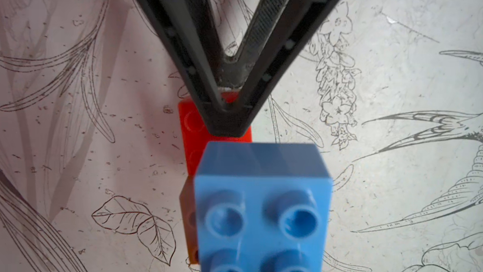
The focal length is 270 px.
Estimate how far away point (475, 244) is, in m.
0.218
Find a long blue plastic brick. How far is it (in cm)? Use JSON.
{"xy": [263, 186], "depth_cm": 6.2}
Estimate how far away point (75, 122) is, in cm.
17.8
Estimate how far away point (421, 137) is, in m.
0.191
